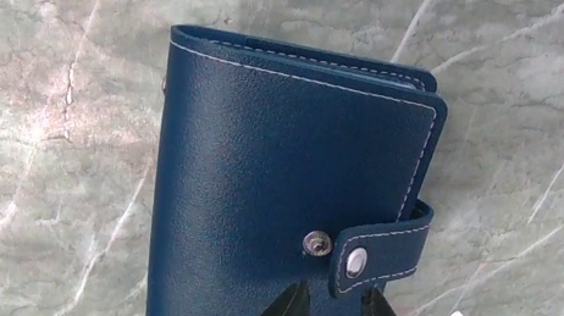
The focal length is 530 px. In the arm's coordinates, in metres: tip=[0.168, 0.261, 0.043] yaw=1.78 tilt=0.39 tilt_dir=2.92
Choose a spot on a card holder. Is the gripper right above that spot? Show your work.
Card holder: at (302, 127)
Where the gripper would land: (325, 262)
Error right in the image ≈ -0.005 m
Error up in the image ≈ 0.044 m
Image right, in the arm's axes = (cos(yaw), sin(yaw)) = (cos(1.78), sin(1.78)) = (-0.208, 0.978)
Image up, in the arm's axes = (-sin(yaw), cos(yaw)) = (-0.978, -0.208)
Move = error right × image right + error up × image up = -0.005 × (-0.208, 0.978) + 0.044 × (-0.978, -0.208) = (-0.042, -0.014) m
Goal = tip + move = (0.168, 0.261) + (-0.042, -0.014) = (0.126, 0.247) m
Length of the move = √((-0.042)² + (-0.014)²) = 0.044 m
Lined up (within 0.02 m)? 0.044 ≥ 0.02, so no
